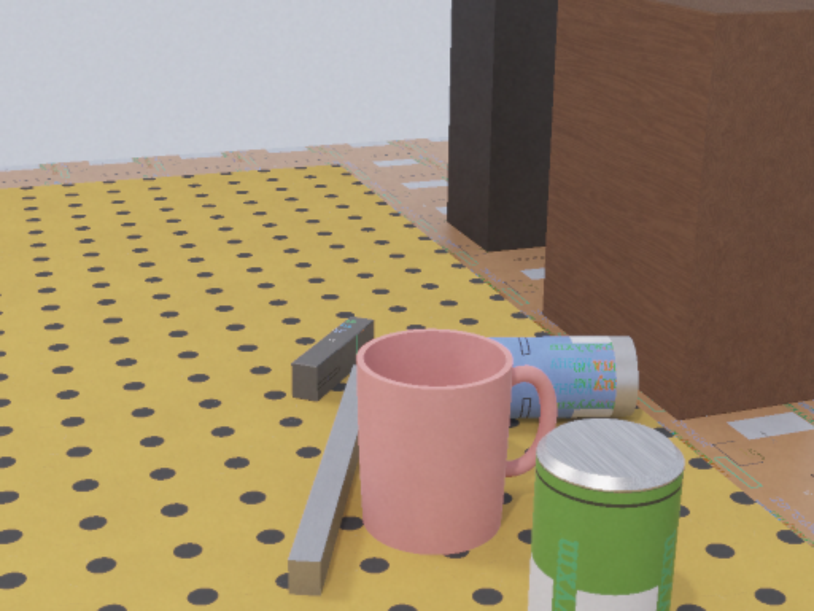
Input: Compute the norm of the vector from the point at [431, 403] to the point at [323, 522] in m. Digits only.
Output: 0.095
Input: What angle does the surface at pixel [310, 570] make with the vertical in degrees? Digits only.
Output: 1
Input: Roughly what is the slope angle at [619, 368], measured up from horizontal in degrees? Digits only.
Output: 55
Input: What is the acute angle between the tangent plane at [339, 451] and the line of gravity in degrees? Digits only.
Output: 90
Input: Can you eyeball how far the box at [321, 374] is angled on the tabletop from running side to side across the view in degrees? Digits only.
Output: 68
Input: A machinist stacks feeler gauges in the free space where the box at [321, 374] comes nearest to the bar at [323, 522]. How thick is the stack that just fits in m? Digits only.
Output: 0.016
